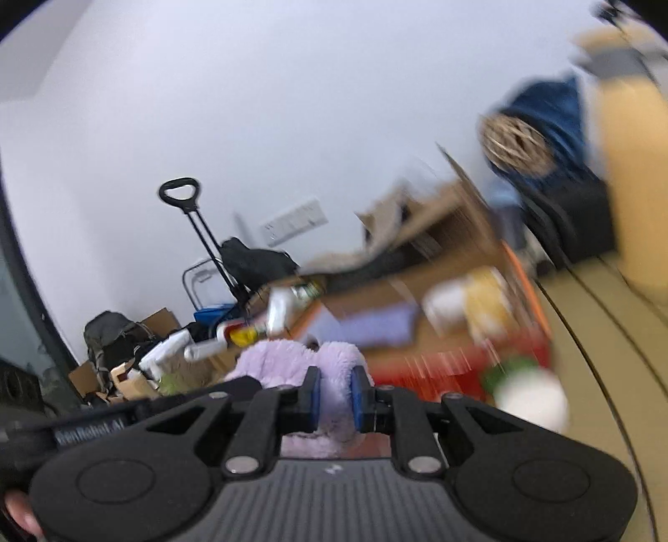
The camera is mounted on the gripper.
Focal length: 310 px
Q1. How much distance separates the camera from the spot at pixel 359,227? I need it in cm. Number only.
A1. 101.6

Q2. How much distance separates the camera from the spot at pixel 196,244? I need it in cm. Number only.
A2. 121.9

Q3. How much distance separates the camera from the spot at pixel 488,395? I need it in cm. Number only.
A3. 25.5

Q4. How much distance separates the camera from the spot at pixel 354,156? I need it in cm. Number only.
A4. 91.2

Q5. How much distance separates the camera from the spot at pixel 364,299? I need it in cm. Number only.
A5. 51.1

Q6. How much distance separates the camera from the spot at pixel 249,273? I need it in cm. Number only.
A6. 92.6

